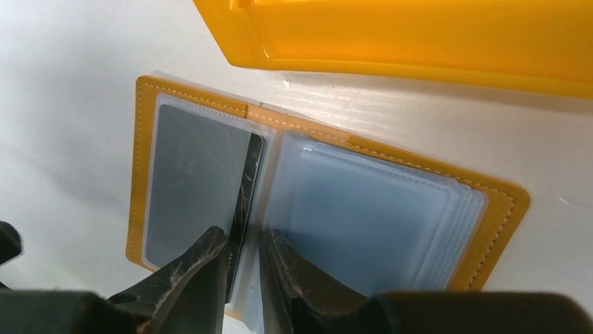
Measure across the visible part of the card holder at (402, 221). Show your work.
Actual span: about 16.1 cm
Edge pixels: (133, 179), (481, 287)
Apparent span = sqrt((481 - 133)^2 + (287 - 179)^2) = 364 px
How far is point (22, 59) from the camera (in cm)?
21.1
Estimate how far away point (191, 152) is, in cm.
16.0
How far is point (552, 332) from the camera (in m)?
0.03
